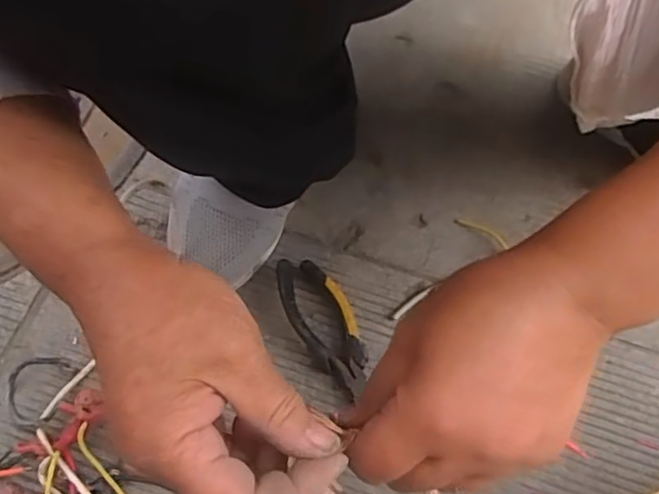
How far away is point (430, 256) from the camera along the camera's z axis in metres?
0.527

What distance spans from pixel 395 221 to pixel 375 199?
2.7 cm

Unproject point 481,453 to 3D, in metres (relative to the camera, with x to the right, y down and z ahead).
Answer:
(0.059, 0.082, 0.234)

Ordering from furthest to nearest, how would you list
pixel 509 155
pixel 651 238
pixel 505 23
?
pixel 505 23 → pixel 509 155 → pixel 651 238

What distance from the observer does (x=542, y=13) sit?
2.242 ft

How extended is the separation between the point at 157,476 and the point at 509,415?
0.444 ft

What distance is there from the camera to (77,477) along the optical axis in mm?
404

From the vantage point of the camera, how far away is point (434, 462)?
24.1 cm

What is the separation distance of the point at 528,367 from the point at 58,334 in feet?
1.252

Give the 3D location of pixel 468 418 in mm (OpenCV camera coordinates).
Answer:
(53, 67, 230)

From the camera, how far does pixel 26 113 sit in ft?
0.813

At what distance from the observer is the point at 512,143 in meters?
0.598

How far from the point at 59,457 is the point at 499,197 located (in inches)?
16.44

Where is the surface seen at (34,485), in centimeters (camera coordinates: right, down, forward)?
(-21.6, 17.5, 41.2)

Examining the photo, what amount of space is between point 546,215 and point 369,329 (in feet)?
0.622

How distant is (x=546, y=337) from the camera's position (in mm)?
240

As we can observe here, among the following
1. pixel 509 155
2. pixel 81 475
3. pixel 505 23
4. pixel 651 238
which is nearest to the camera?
pixel 651 238

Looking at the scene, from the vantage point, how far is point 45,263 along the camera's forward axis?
23.5cm

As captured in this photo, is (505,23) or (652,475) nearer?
(652,475)

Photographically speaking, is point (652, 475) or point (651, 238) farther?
point (652, 475)

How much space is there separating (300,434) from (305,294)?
0.889 ft

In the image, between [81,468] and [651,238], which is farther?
[81,468]

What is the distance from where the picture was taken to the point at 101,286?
225 millimetres
